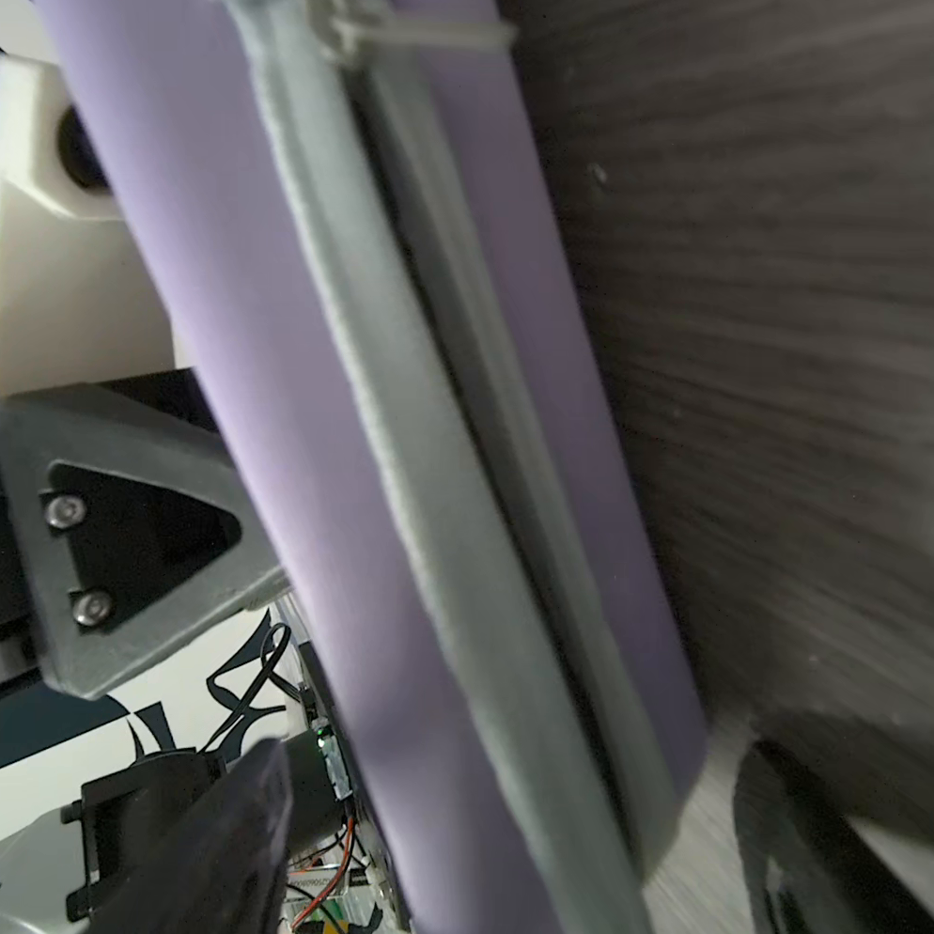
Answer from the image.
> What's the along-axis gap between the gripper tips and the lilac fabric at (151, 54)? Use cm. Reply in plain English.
The fingertips would draw level with the lilac fabric at (151, 54) after a forward move of 0.8 cm.
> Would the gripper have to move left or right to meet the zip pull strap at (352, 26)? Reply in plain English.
Relative to the end effector, the zip pull strap at (352, 26) falls on the left.
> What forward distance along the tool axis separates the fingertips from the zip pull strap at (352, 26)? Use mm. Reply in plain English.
The approach depth from the fingertips to the zip pull strap at (352, 26) is about 9 mm.
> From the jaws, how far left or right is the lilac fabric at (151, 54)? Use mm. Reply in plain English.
The lateral offset of the lilac fabric at (151, 54) from the gripper fingertips is 39 mm to the left.
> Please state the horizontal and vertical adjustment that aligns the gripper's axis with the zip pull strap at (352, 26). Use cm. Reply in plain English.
Aligning the claw with the zip pull strap at (352, 26) in the end effector's frame takes 1.9 cm to the left and 9.2 cm up.
